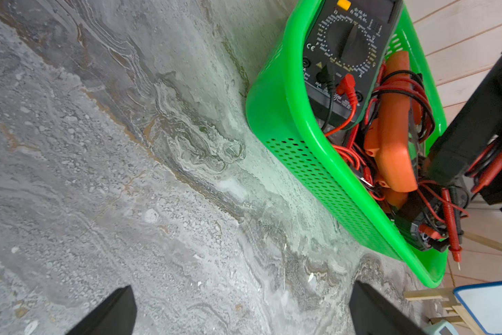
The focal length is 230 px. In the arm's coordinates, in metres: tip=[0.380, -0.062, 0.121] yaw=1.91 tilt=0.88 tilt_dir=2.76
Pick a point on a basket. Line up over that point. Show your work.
Basket: at (283, 125)
Going straight down, the gripper lands at: (156, 251)
Gap right in the picture ≈ 0.078 m
Gap up in the picture ≈ 0.094 m
Picture right, in the arm's axes = (cos(yaw), sin(yaw)) = (cos(1.91), sin(1.91)) = (-0.333, 0.943)
Picture up, in the arm's axes = (-sin(yaw), cos(yaw)) = (-0.943, -0.333)
Move = gap right × picture right + gap up × picture up = 0.078 × (-0.333, 0.943) + 0.094 × (-0.943, -0.333) = (-0.115, 0.042) m
New position = tip + move = (0.380, -0.062) + (-0.115, 0.042) = (0.265, -0.020) m
Distance to move = √((-0.115)² + 0.042²) = 0.122 m
Lined up before moving (within 0.02 m)? 0.122 ≥ 0.02, so no
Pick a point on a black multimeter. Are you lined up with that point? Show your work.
Black multimeter: at (356, 19)
Going straight down, the gripper lands at: (156, 251)
Gap right in the picture ≈ 0.146 m
Gap up in the picture ≈ 0.197 m
Picture right, in the arm's axes = (cos(yaw), sin(yaw)) = (cos(1.91), sin(1.91)) = (-0.333, 0.943)
Picture up, in the arm's axes = (-sin(yaw), cos(yaw)) = (-0.943, -0.333)
Move = gap right × picture right + gap up × picture up = 0.146 × (-0.333, 0.943) + 0.197 × (-0.943, -0.333) = (-0.234, 0.072) m
New position = tip + move = (0.380, -0.062) + (-0.234, 0.072) = (0.146, 0.010) m
Distance to move = √((-0.234)² + 0.072²) = 0.245 m
Lined up (within 0.02 m)? 0.245 ≥ 0.02, so no
